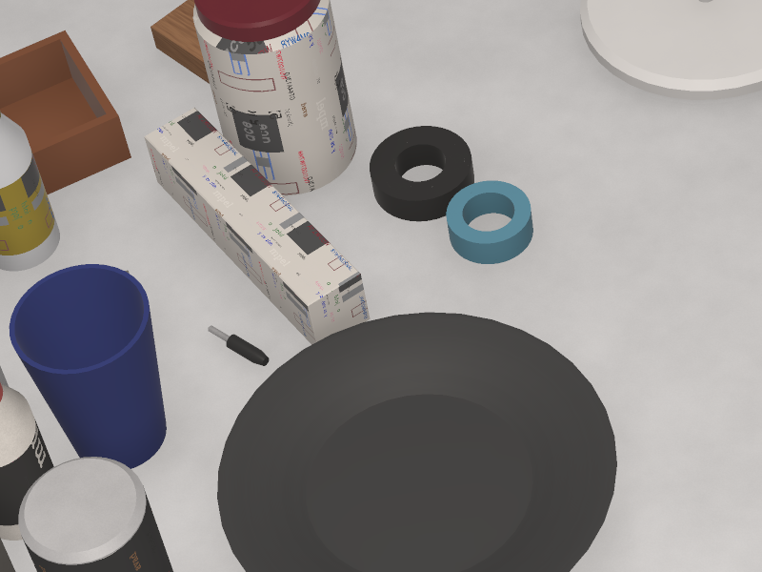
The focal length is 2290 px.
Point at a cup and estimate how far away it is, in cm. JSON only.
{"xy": [88, 335], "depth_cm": 132.2}
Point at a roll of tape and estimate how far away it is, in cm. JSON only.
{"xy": [413, 154], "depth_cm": 144.6}
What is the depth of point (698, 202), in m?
1.40
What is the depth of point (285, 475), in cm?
129.9
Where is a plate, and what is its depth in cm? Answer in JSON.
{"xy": [419, 454], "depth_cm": 130.2}
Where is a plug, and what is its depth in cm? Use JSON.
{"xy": [241, 347], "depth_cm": 136.5}
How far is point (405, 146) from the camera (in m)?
1.44
